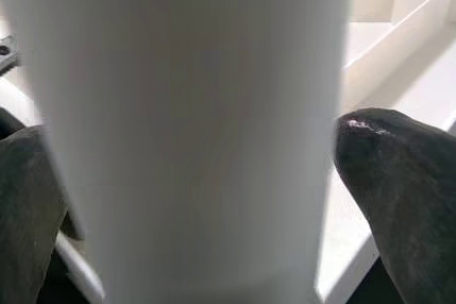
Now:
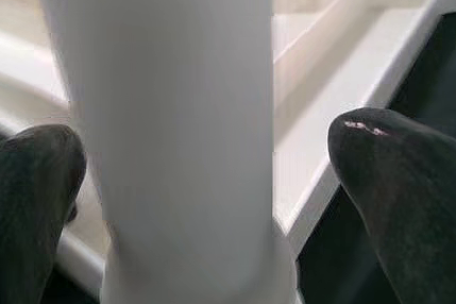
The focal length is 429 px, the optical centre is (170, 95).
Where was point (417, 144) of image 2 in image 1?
on the gripper
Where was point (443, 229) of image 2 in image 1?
on the gripper
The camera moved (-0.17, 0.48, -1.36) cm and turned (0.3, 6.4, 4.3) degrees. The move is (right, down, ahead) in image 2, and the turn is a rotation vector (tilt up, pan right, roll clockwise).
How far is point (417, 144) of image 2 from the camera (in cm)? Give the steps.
Match in image 1: it moves with the camera, so can't triangulate
Depth ~ 7.7 cm
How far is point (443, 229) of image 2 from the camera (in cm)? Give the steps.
Match in image 1: it moves with the camera, so can't triangulate
Depth ~ 6.3 cm
